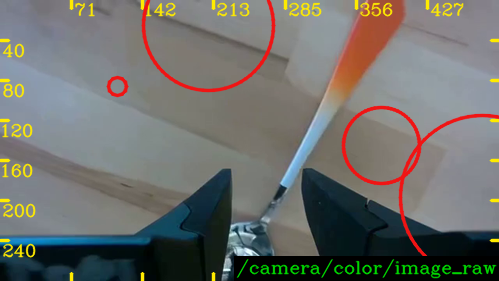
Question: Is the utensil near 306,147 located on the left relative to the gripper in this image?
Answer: no

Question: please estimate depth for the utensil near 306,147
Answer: Roughly 140 millimeters.

